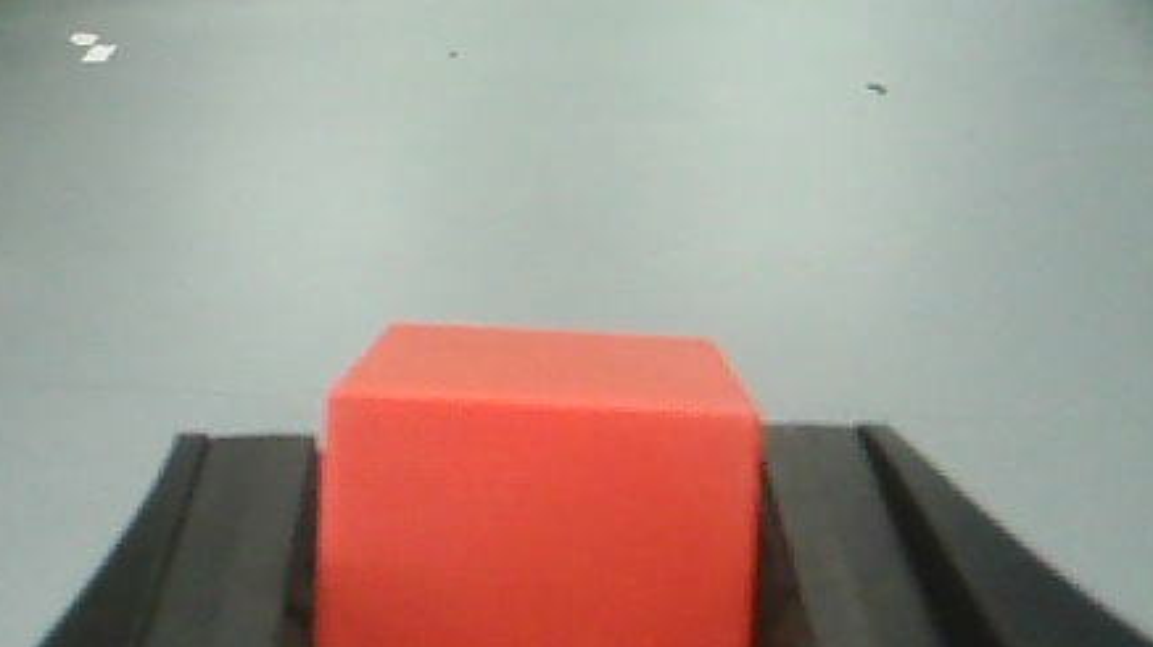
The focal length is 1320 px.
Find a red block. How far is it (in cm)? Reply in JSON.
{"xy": [539, 497], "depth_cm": 10.2}
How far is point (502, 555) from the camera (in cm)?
10.2
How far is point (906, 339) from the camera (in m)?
1.507
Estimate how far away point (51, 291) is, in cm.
178.9
